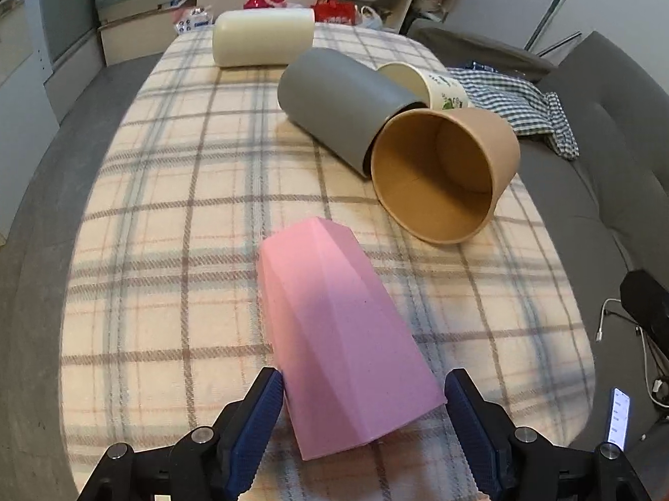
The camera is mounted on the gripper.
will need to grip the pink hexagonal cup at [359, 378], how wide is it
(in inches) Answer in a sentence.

The pink hexagonal cup at [359, 378] is approximately 2.1 in in width.

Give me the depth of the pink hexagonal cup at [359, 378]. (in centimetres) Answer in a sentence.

The pink hexagonal cup at [359, 378] is at a depth of 10.4 cm.

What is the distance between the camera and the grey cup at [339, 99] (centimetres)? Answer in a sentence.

Along the camera's viewing axis, the grey cup at [339, 99] is 17.7 cm out.

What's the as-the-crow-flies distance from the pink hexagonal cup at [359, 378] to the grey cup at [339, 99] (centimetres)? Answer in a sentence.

The distance from the pink hexagonal cup at [359, 378] to the grey cup at [339, 99] is 17.4 cm.

